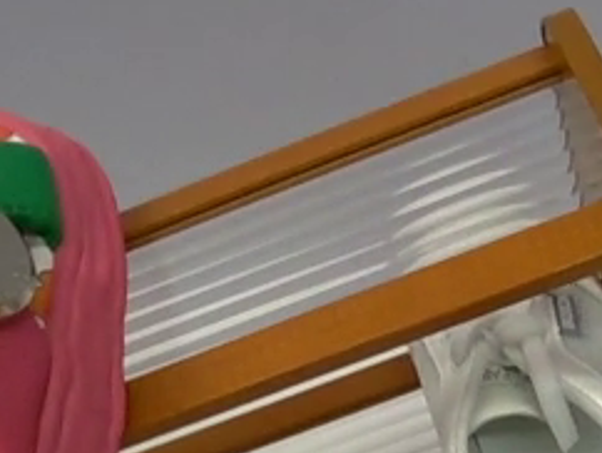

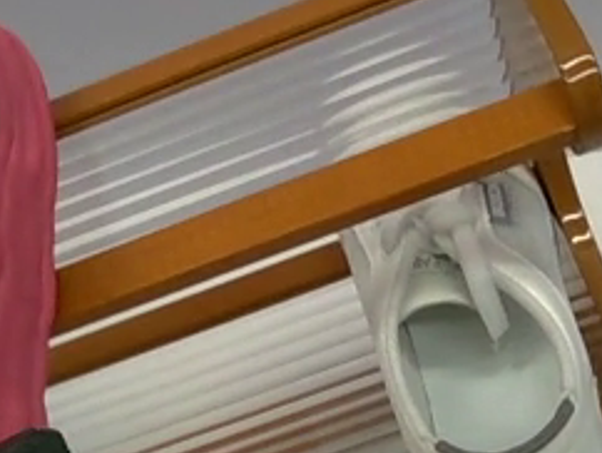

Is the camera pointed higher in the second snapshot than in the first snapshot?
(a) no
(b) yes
(a) no
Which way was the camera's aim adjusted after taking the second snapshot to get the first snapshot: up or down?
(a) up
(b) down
(a) up
